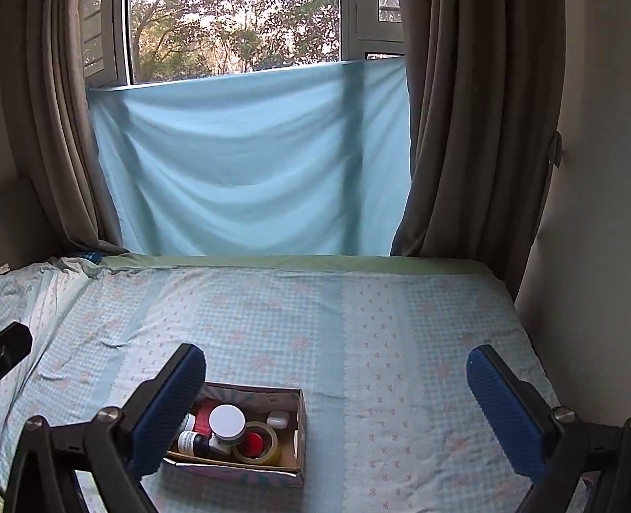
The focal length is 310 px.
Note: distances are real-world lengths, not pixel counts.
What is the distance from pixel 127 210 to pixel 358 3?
1.284 meters

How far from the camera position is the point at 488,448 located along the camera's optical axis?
1.571 feet

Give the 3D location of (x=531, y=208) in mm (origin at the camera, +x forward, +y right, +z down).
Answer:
(813, 690, -158)

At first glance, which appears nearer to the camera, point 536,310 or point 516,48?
point 516,48

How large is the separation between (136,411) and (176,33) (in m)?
1.269

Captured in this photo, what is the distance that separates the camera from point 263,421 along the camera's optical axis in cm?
58.8

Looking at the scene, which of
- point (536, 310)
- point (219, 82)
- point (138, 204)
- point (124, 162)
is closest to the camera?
point (536, 310)

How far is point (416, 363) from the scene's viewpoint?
68.6 cm

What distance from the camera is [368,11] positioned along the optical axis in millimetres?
770

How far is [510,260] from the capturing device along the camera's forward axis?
94.8 centimetres

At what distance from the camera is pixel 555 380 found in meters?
0.703

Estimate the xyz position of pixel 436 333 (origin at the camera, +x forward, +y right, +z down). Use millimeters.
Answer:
(752, 316, 202)

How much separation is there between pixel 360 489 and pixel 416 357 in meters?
0.348

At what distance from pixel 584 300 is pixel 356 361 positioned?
2.198 feet

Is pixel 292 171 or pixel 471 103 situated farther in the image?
pixel 292 171

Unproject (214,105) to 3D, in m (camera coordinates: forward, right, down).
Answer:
(0.982, -0.369, -0.543)

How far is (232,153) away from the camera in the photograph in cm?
108.2

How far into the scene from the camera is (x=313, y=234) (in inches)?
49.36

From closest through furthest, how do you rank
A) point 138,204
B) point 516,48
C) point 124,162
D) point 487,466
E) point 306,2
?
point 487,466 < point 516,48 < point 306,2 < point 124,162 < point 138,204

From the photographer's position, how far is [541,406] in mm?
67

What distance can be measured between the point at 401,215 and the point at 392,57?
60.1 cm

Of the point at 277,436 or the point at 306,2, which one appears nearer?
the point at 277,436

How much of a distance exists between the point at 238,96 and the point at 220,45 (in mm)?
220
